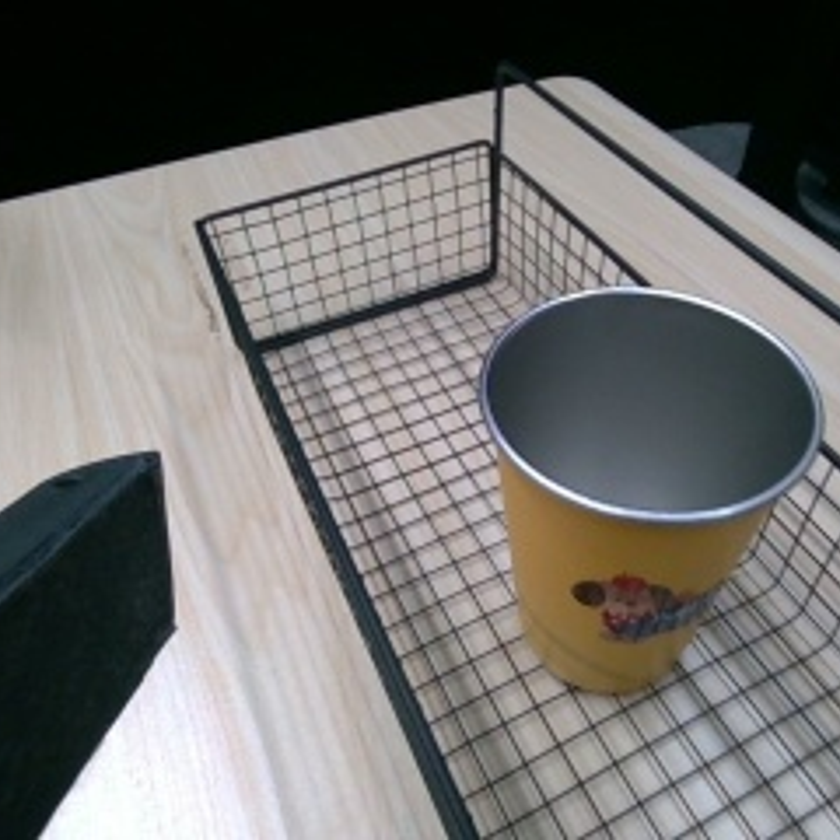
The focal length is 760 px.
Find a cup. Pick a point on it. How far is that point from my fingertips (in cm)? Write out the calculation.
Where the fingertips would meet: pixel (521, 464), depth ≈ 11.2 cm
Cup: pixel (649, 400), depth ≈ 24.7 cm
Ahead = object depth − fingertip depth = 24.7 − 11.2 = 13.5 cm
Right of the fingertips ≈ 5.2 cm
Down from the fingertips ≈ -1.3 cm
Total distance = √(ahead² + right² + down²) = √(13.5² + 5.2² + (-1.3)²) = 14.5 cm
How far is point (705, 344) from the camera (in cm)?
22.4
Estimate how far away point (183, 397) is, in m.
0.366
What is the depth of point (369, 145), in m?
0.542
